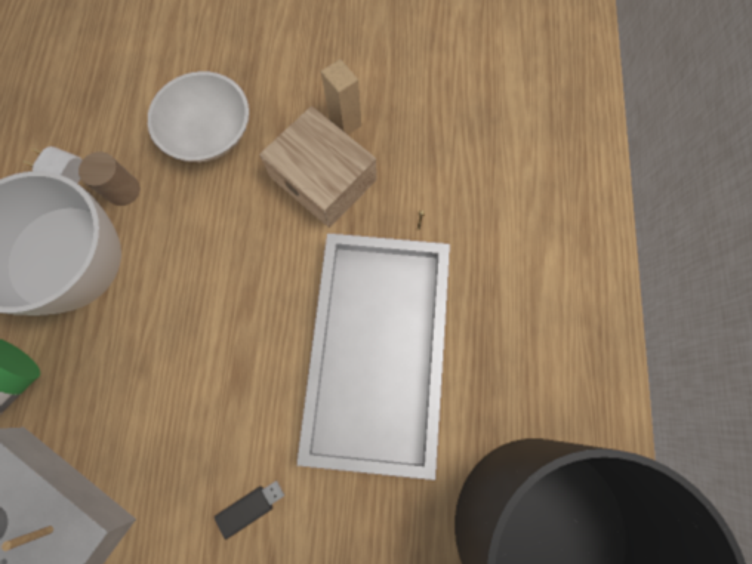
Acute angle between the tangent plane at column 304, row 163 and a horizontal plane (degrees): 0
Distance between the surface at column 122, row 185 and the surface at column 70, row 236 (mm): 61
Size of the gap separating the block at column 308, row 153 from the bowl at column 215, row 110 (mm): 30
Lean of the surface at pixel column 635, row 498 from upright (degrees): 1
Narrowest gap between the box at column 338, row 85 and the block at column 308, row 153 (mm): 12
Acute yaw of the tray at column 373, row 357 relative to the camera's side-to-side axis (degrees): 84
